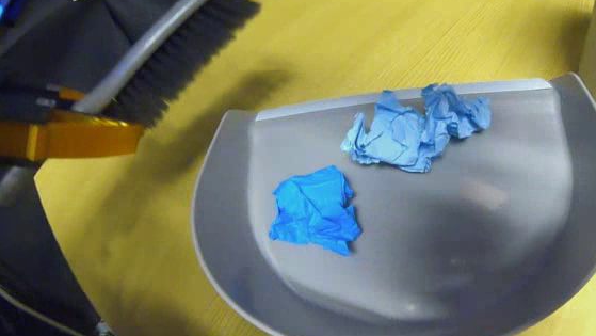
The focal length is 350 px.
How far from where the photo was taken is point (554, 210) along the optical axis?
0.130 m

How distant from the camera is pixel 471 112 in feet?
0.530

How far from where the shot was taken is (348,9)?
43.3 cm

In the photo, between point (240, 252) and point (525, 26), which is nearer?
point (240, 252)

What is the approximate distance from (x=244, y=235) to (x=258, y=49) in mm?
335

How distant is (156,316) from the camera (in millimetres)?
249

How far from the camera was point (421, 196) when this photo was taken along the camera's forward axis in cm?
16.5

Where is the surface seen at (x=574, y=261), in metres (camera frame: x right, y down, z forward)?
(0.110, 0.044, 0.100)

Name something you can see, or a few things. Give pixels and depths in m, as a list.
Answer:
- grey dustpan (413, 224): 0.161 m

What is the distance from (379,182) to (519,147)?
80 millimetres

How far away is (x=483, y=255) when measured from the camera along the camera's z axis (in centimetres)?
13.8

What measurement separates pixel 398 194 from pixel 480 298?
0.240 ft

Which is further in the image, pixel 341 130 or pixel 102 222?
pixel 102 222

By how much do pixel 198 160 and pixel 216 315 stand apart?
170 millimetres

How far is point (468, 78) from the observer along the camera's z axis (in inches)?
10.69

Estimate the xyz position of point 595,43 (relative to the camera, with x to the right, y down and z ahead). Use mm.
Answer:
(198, -109, 156)

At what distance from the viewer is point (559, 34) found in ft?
0.889

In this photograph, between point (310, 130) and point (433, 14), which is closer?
point (310, 130)
